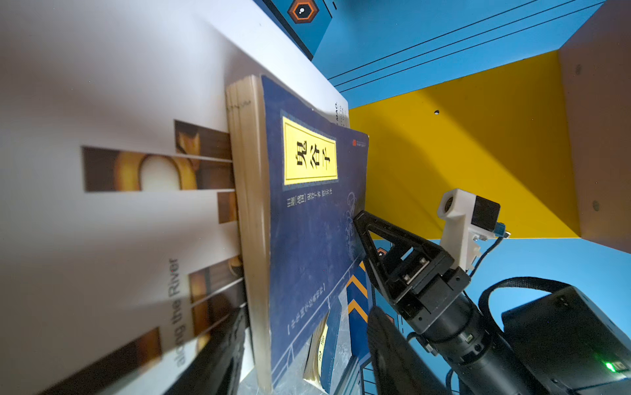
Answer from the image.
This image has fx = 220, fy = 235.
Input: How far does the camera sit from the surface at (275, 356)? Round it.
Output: About 10 cm
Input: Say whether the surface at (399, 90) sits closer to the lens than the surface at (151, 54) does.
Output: No
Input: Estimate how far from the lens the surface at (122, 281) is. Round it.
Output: About 6 cm
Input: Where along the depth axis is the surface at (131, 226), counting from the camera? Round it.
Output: About 6 cm
